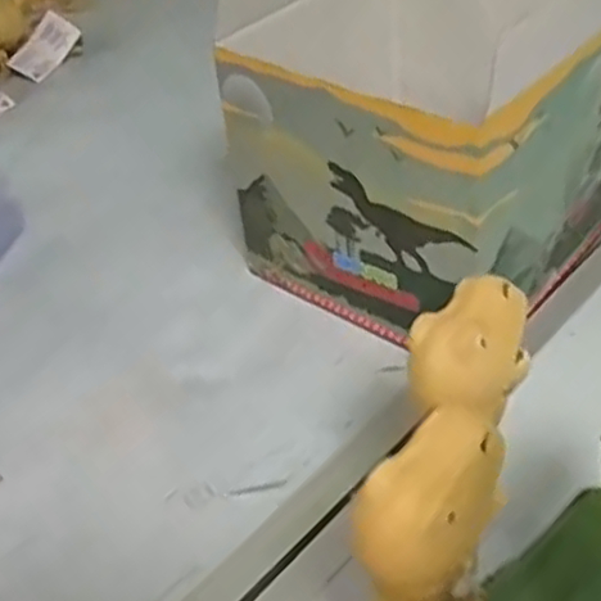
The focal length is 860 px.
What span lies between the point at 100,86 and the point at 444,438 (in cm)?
82.5

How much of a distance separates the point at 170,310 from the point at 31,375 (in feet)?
0.375

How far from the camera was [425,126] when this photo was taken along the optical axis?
19.49 inches

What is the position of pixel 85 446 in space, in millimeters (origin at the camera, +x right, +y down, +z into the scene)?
(-148, 100, 601)

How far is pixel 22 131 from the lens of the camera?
96.5 cm

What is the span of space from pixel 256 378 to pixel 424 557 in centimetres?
33.4

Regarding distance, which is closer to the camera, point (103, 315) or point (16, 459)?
point (16, 459)

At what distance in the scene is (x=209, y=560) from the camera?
51.9 cm

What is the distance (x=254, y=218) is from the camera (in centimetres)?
66.7

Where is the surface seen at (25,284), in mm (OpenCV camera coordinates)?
(-228, -14, 725)

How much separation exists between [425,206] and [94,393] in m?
0.280

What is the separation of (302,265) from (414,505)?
364 millimetres

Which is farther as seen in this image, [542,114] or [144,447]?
[144,447]

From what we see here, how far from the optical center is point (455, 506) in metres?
0.314

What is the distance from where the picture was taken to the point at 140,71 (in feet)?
3.376

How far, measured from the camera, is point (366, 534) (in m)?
0.312

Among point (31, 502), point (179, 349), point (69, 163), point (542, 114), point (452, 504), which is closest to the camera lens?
point (452, 504)

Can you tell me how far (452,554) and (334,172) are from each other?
314 millimetres

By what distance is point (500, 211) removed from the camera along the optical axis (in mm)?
528

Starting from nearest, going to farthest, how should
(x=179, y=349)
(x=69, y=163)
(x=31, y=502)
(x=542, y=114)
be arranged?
(x=542, y=114) → (x=31, y=502) → (x=179, y=349) → (x=69, y=163)

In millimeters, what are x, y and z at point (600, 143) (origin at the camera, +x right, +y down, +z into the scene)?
(221, -116, 618)

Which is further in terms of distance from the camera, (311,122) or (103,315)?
(103,315)

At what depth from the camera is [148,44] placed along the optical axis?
3.479ft
